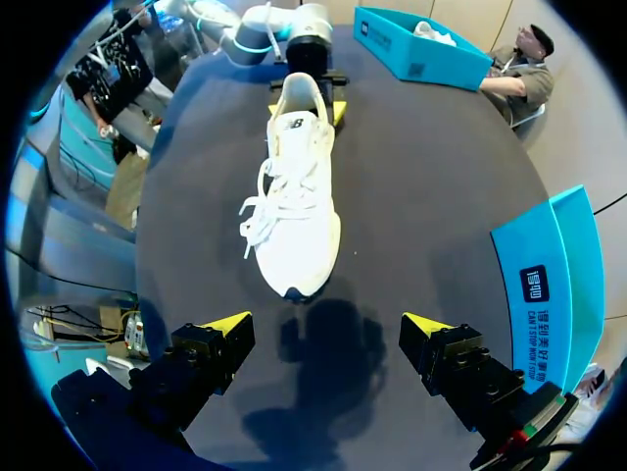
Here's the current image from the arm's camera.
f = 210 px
**what is distance of the point at (495,297) to the camera
(Unit: cm) A rough figure will do. Number only.**
25

**Need depth of the point at (169,224) from the camera. (Unit: cm) A rough figure will do. Number only.**
29

**Tell me if the point at (427,161) is farther away than the point at (276,199). Write 1 for yes and 0 for no.**
1

**Distance from the point at (367,259) to the point at (169,224) (cm)? A rough figure will do. Number only.**
34

**camera to the point at (235,262) distance pls
(Unit: cm) A rough figure will do. Number only.**
27

**Tell me the distance from the camera to the point at (367,259). (Unit: cm) A rough figure will do. Number only.**
27

